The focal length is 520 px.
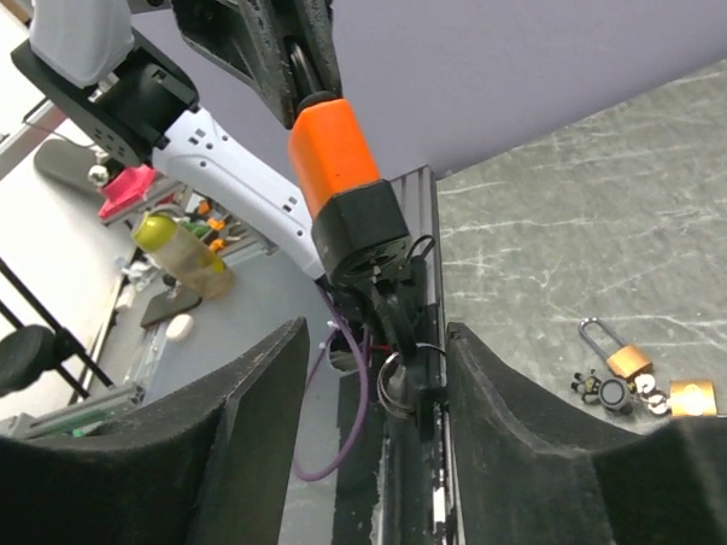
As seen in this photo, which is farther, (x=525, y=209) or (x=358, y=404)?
(x=525, y=209)

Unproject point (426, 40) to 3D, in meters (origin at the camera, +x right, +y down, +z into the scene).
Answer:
(0.082, -0.301, 0.670)

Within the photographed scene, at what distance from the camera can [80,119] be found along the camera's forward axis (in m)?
0.47

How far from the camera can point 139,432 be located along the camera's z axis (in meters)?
0.07

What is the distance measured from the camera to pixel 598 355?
1.548ft

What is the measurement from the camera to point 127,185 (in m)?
1.40

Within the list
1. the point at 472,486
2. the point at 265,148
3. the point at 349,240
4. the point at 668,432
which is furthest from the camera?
the point at 265,148

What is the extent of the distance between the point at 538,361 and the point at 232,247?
0.66 meters

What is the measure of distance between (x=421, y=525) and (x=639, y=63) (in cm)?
62.2

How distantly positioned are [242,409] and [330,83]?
9.7 cm

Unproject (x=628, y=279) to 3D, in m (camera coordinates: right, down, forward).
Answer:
(0.264, 0.007, 0.504)

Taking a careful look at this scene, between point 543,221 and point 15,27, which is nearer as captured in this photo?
point 543,221

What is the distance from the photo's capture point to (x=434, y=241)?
687 millimetres

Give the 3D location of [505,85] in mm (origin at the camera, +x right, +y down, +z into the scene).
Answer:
(195, -256, 702)

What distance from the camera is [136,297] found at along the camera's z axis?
298.5cm

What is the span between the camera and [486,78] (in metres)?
0.70

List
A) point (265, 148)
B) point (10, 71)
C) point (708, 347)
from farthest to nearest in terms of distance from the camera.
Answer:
point (10, 71) > point (265, 148) > point (708, 347)

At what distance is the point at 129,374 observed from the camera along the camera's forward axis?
35.68 inches

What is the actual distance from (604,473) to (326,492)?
54.6 cm

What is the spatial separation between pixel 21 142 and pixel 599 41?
0.91 m

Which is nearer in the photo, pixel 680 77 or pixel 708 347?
pixel 708 347

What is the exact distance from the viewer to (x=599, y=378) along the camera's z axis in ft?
1.50

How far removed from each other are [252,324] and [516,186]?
17.15 inches
